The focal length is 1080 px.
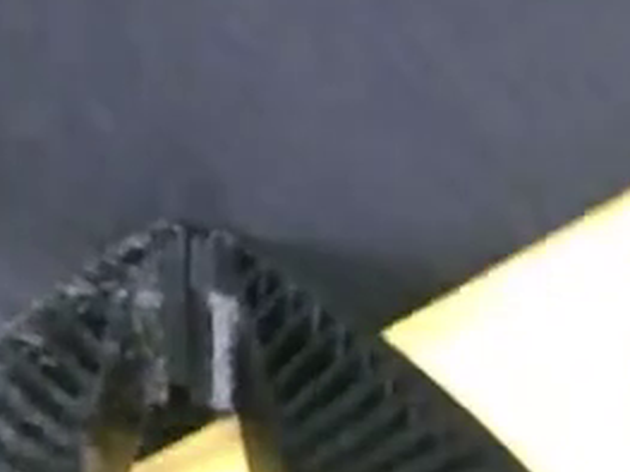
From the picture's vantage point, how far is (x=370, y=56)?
109 mm

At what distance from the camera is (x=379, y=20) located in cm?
10.8

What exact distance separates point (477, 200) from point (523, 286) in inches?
0.40

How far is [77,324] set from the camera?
0.365 feet

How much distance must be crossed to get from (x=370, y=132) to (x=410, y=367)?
24 millimetres

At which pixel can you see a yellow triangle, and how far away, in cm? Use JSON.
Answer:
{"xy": [592, 307], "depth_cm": 11.4}

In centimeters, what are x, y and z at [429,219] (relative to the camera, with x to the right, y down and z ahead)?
(1.2, -0.2, 11.6)

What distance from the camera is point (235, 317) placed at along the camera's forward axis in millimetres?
116

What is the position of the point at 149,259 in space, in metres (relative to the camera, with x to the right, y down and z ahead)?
(-0.017, 0.003, 0.115)

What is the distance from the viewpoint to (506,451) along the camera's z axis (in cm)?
10.0

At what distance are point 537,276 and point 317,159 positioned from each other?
2.5 centimetres

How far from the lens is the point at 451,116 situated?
0.11 metres

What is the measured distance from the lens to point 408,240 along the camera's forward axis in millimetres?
117

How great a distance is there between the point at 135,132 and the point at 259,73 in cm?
1.4

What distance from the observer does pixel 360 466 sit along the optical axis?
98mm
